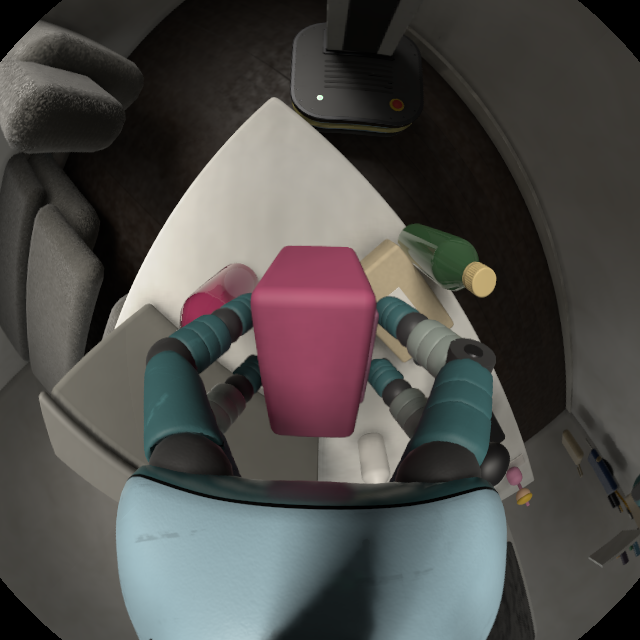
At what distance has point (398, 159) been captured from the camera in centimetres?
83.6

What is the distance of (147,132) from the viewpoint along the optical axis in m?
0.729

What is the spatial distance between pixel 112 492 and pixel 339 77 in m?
1.130

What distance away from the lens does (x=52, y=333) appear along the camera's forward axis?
703 millimetres

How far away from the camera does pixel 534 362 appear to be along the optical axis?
4.369 feet

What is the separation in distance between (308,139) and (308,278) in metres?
0.242

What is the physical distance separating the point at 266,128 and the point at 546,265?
5.253 ft

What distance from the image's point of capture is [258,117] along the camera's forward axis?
22.3 centimetres

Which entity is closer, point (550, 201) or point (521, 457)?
point (521, 457)

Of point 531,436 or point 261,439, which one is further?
point 531,436

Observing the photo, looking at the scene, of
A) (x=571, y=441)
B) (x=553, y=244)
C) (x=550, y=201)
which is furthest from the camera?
(x=571, y=441)

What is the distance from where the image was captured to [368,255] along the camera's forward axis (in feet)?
0.971

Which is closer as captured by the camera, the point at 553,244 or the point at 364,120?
the point at 364,120

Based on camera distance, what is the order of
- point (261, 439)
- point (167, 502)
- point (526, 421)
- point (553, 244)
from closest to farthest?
point (167, 502), point (261, 439), point (553, 244), point (526, 421)

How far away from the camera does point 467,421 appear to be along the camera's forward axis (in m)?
0.045

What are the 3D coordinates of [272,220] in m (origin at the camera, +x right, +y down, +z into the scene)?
(-0.059, -0.123, 0.286)

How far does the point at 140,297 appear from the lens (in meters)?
0.334

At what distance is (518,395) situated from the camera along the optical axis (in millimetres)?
1486

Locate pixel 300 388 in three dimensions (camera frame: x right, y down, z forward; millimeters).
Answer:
(-9, 31, 108)

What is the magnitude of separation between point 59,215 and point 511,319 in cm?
232.8

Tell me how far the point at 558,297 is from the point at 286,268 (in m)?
1.821

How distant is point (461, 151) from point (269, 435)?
1.242 metres

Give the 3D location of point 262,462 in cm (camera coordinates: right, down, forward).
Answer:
(-8.3, 20.5, 30.9)
